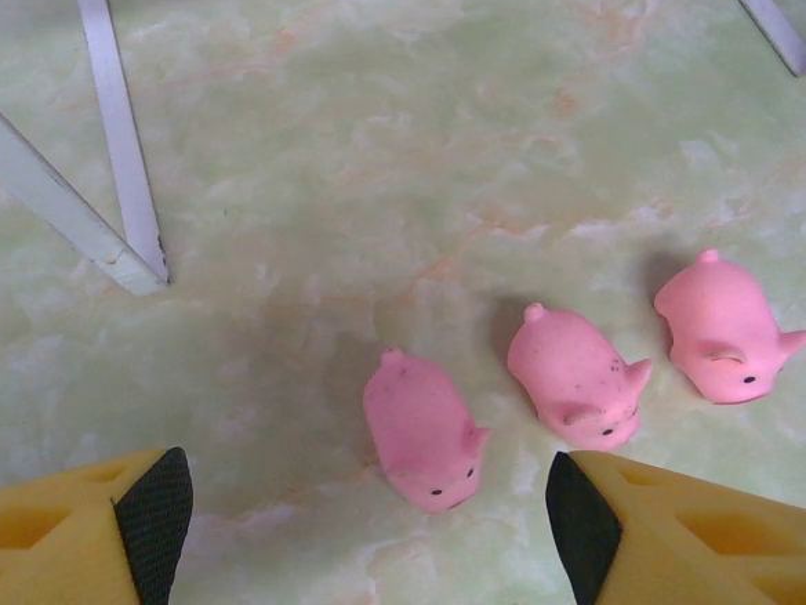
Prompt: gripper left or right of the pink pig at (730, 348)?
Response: Left.

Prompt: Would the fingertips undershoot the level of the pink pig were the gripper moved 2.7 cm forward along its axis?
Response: Yes.

